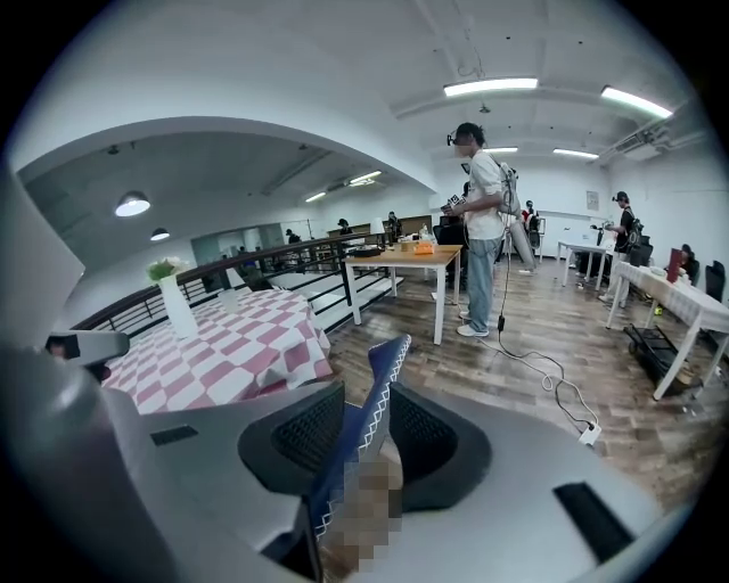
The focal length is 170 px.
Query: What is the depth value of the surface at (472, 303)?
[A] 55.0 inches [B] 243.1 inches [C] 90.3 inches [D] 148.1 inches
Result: [A]
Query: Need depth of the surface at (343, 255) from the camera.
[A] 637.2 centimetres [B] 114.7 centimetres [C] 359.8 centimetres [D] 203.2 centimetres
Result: [D]
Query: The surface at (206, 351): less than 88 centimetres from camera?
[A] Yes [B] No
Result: [A]
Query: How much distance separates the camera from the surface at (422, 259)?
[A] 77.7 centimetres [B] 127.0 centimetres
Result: [B]
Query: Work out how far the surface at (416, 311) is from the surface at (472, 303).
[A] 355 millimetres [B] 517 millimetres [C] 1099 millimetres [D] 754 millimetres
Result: [D]
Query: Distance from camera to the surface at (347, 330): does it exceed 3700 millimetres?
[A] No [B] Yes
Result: [A]
